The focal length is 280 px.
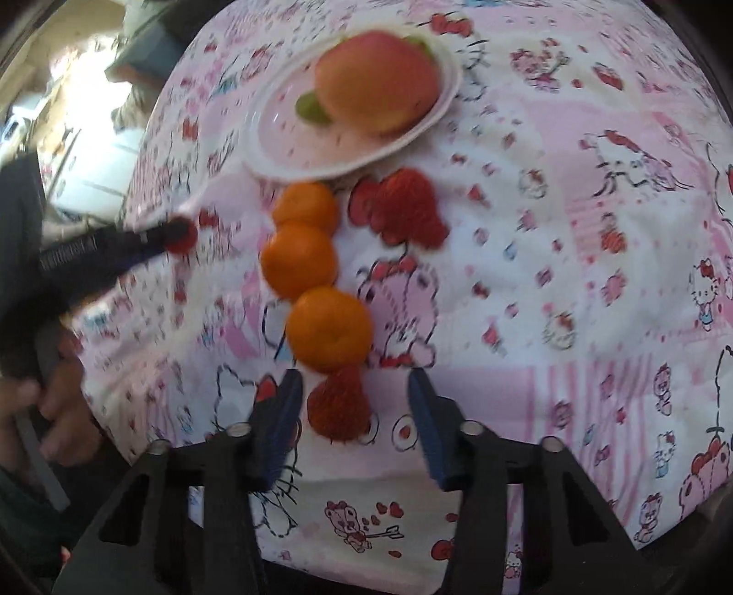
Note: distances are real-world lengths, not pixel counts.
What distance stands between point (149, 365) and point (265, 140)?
0.242 meters

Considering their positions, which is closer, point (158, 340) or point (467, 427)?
point (467, 427)

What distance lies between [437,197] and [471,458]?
13.6cm

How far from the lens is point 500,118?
132 millimetres

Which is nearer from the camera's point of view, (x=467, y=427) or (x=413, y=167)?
(x=467, y=427)

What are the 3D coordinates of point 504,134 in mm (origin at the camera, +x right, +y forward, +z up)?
(90, 129, 102)

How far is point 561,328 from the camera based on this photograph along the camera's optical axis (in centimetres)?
10.5

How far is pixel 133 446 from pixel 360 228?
0.295 metres

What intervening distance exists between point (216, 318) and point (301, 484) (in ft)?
0.417

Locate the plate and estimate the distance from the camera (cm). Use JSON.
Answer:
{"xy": [275, 151], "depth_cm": 21.4}

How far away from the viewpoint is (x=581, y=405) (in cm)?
9.1

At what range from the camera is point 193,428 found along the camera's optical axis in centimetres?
18.7

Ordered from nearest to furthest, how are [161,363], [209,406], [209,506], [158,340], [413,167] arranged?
[209,506]
[413,167]
[209,406]
[161,363]
[158,340]

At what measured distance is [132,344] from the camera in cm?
23.4

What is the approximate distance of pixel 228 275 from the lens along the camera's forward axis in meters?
0.213

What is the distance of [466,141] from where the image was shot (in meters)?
0.143

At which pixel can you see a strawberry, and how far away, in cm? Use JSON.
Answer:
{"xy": [338, 407], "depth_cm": 12.0}

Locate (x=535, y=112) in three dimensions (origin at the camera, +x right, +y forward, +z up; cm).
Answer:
(11.5, 12.1, 12.2)

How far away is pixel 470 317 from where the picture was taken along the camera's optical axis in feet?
0.428
